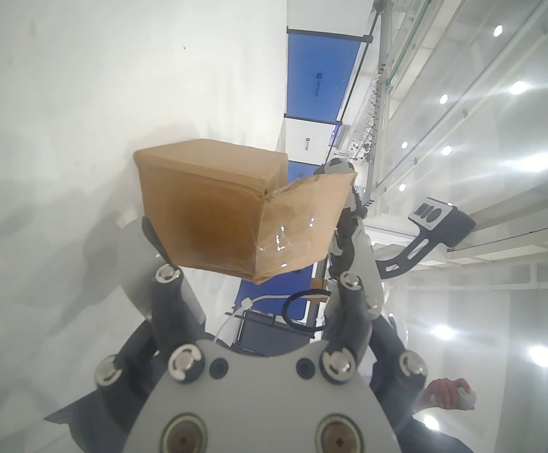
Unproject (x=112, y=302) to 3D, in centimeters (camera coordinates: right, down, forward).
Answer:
(-9.5, 4.7, 12.3)

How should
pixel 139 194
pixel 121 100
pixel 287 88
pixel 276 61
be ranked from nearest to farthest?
1. pixel 121 100
2. pixel 139 194
3. pixel 276 61
4. pixel 287 88

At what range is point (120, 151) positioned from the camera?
0.107m

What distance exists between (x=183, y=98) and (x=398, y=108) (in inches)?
292.07

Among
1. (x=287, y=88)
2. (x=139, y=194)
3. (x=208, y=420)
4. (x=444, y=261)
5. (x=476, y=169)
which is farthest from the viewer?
(x=444, y=261)

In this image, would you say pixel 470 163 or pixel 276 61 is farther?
pixel 470 163

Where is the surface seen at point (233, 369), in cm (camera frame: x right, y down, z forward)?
(-0.9, 4.1, 5.8)

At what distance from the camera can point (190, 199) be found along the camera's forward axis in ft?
0.392

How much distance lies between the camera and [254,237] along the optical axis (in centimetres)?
12.0

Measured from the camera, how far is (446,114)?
4.187 metres

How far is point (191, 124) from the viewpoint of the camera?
6.54 inches

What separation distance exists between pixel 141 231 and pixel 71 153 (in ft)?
0.142

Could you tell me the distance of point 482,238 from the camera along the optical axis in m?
4.720

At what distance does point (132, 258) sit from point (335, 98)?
13.093ft

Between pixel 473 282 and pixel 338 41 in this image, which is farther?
pixel 473 282

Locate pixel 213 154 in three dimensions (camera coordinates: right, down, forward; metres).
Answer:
(-0.036, -0.049, 0.141)

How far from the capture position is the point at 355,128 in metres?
5.877

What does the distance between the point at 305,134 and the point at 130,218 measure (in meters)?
4.589

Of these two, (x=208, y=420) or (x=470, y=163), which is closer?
(x=208, y=420)

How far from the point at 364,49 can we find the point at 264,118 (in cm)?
322.5

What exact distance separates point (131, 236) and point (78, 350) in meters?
0.074

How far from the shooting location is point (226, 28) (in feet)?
0.600

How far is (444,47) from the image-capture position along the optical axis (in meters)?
3.928
